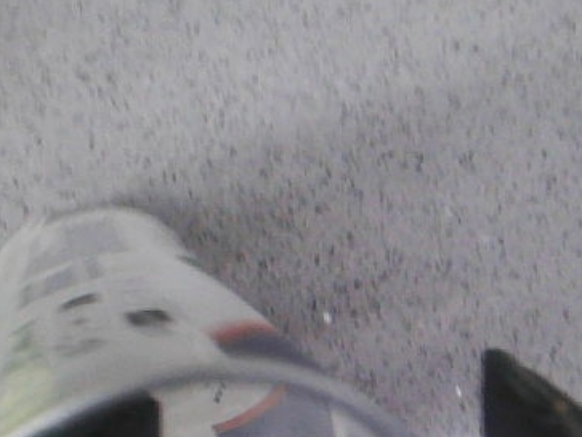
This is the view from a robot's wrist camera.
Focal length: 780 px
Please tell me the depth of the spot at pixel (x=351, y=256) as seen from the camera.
12.2in
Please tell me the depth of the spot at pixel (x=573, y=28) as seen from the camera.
13.2in
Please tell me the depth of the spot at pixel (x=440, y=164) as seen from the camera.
12.6in
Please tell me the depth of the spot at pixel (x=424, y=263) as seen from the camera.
12.2in
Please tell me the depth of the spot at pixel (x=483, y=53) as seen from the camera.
13.0in
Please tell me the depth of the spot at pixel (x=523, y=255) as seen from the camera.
12.2in
